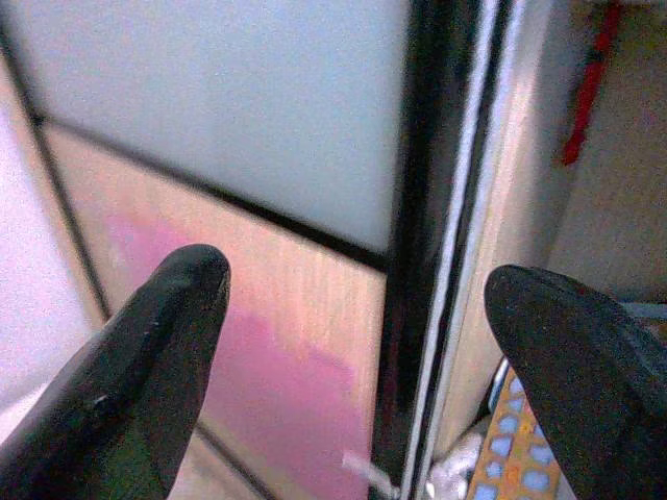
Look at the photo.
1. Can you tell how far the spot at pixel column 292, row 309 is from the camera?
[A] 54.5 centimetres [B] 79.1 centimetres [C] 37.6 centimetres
[C]
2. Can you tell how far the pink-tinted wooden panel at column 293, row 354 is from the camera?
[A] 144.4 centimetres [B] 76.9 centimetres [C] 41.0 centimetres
[C]
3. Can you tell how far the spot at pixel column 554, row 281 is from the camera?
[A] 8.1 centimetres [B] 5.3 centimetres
[A]
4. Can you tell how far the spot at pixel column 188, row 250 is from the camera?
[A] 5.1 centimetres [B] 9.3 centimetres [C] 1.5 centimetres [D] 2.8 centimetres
[B]
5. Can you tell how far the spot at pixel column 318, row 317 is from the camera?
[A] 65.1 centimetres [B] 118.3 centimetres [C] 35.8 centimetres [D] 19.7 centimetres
[C]
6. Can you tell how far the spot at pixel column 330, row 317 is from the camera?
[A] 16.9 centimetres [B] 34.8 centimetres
[B]
